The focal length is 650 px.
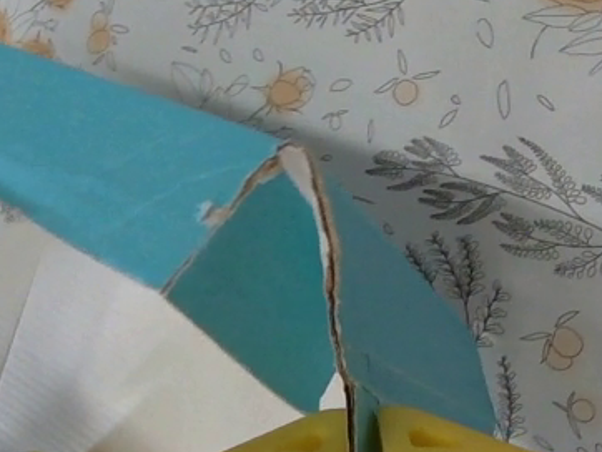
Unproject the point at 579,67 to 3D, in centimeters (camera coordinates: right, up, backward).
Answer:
(8.9, 5.1, -19.9)

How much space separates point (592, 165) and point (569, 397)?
0.072m

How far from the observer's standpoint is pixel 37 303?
0.301 metres

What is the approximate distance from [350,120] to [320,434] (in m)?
0.167

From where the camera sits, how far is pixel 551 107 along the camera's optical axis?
0.202 metres

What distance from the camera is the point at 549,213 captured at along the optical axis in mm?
200

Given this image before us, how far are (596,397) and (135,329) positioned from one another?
0.578 ft

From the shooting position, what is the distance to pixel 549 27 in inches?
8.03

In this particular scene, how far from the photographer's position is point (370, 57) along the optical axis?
234 millimetres

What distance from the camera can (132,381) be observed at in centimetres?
27.2

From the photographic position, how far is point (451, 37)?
8.65 inches

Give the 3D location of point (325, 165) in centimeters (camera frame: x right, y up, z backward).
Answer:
(0.9, 2.2, -23.8)

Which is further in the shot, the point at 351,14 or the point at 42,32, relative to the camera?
the point at 42,32

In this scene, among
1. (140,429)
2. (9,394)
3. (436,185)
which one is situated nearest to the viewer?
(436,185)

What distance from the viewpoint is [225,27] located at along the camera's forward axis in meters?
0.266

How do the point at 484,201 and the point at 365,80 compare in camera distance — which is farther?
the point at 365,80

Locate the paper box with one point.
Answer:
(22, 133)
